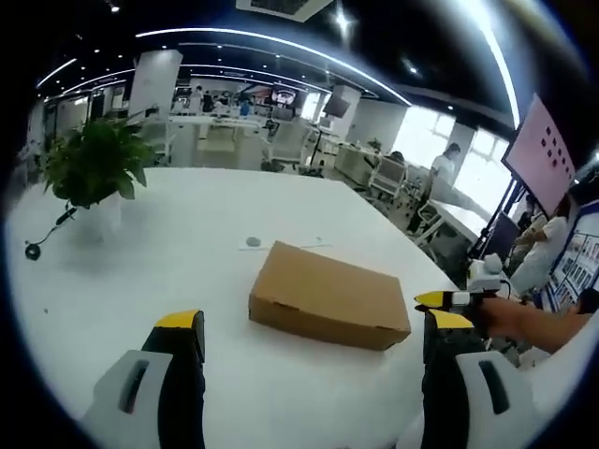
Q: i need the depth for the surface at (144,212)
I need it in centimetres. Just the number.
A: 47
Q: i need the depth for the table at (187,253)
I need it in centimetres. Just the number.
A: 42
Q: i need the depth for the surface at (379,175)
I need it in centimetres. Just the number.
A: 302
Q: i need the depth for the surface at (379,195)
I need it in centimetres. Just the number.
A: 368
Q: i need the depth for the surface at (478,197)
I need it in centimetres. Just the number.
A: 350
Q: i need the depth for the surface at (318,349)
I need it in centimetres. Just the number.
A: 32
